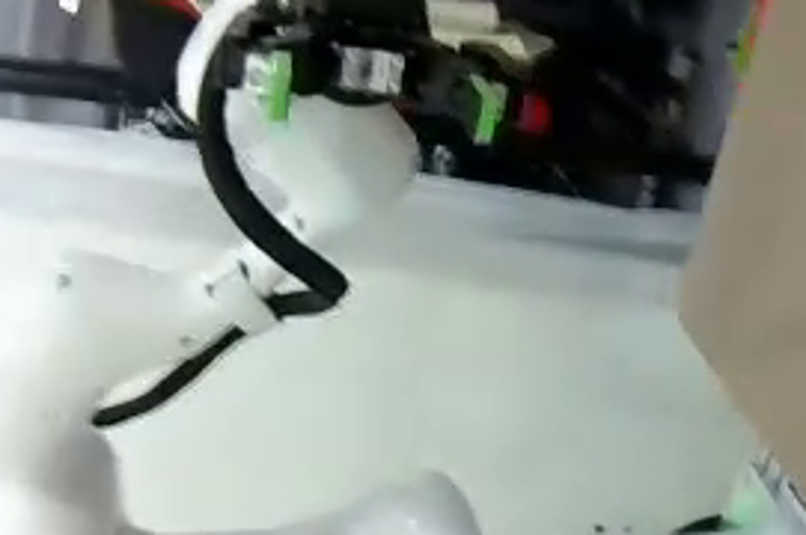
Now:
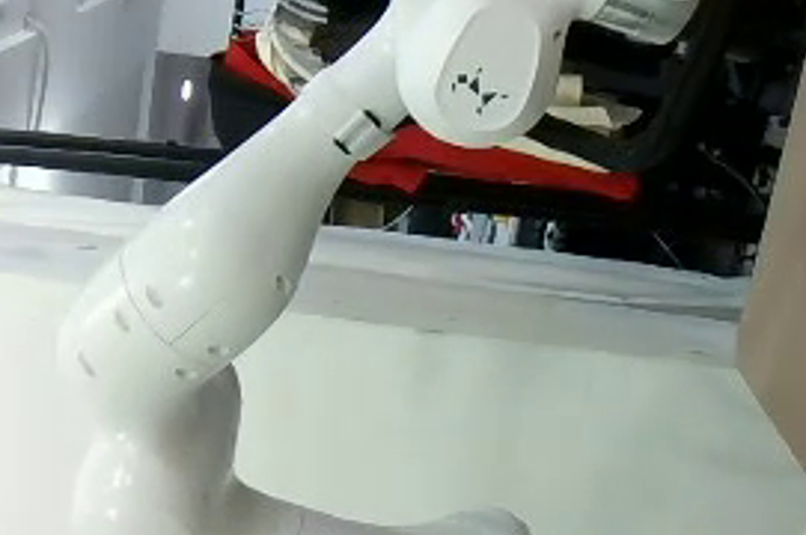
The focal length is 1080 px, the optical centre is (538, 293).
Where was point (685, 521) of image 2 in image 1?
[584, 451]
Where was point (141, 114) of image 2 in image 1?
[23, 20]
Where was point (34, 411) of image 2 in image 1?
out of view
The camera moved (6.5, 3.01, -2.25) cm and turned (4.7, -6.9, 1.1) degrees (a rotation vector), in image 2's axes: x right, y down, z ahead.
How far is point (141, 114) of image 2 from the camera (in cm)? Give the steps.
Match in image 1: (23, 20)
Lens distortion: too large to triangulate
Depth by eye: about 504.9 cm
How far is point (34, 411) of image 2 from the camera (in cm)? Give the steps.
Match in image 1: out of view, so can't triangulate
Depth by eye: about 179.4 cm
